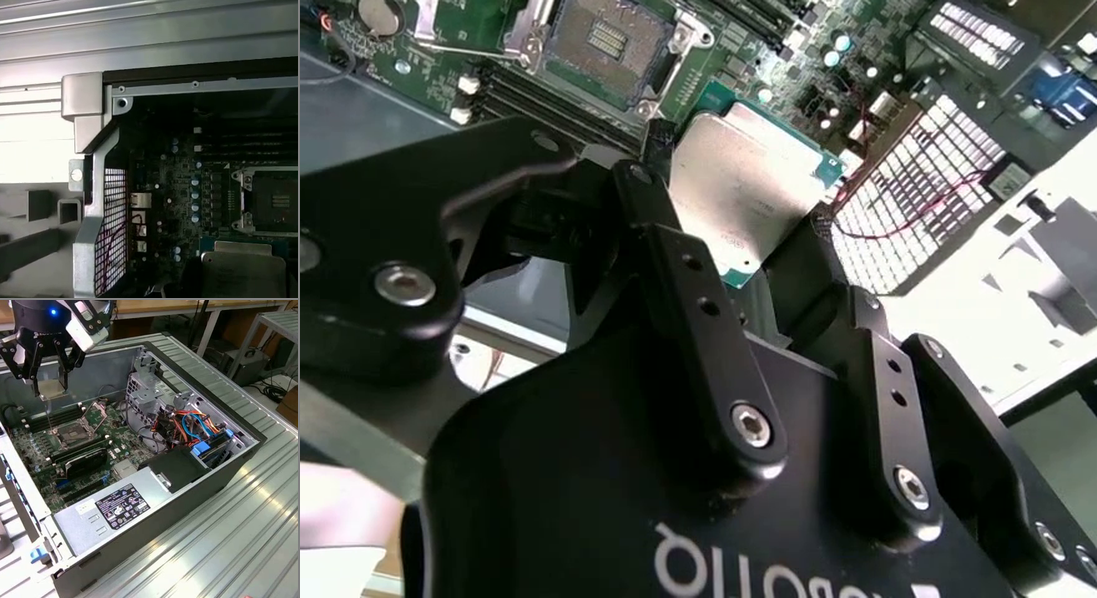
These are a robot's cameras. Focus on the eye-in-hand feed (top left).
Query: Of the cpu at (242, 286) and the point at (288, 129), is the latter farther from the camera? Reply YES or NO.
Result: YES.
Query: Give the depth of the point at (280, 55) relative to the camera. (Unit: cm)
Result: Around 33.3 centimeters.
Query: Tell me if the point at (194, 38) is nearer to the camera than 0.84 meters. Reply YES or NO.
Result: YES.
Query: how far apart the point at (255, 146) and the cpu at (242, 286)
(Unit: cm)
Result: Straight line: 21.4 centimeters.
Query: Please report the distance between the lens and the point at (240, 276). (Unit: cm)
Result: Estimated at 12.4 centimeters.
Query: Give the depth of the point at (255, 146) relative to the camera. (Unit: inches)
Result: Roughly 12.3 inches.
